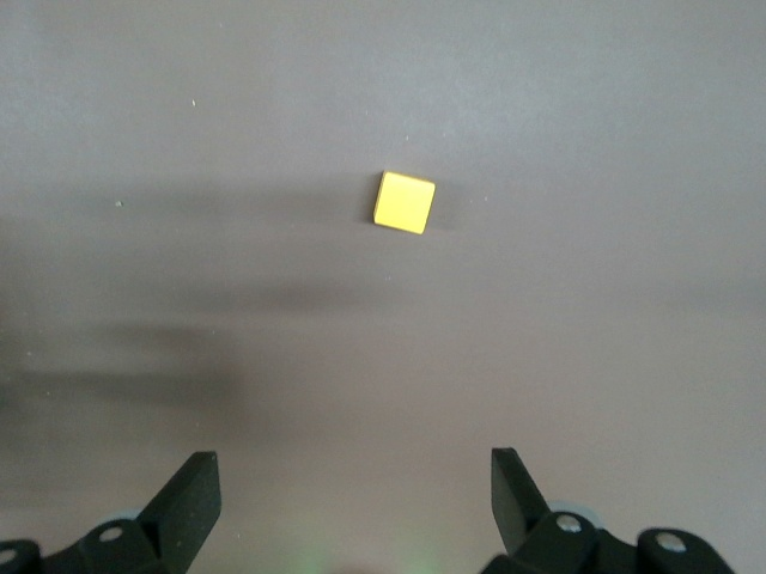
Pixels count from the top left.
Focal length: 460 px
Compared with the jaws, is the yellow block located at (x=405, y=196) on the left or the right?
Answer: right
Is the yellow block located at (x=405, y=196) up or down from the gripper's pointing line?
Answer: up
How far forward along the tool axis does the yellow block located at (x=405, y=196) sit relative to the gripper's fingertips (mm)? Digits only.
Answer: 300
